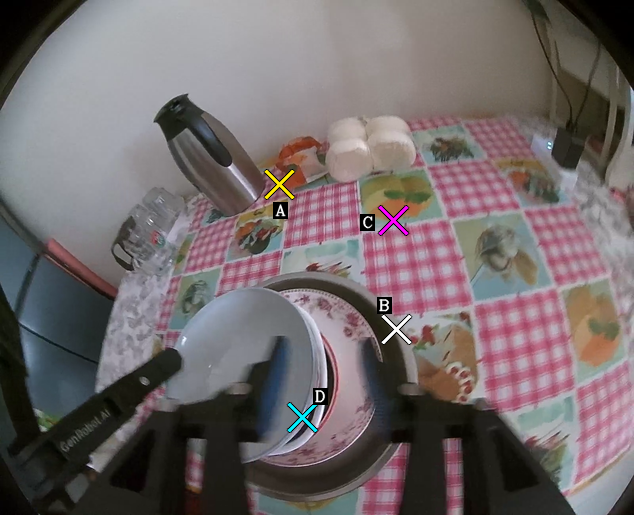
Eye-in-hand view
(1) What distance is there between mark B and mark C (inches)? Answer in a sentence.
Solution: A straight line from mark B to mark C would be 6.9 inches long.
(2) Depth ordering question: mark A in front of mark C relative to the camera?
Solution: No.
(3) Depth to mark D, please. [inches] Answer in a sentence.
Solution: Mark D is at a depth of 4.1 inches.
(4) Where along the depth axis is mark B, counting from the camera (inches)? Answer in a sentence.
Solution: Measured from the camera, mark B is 7.9 inches away.
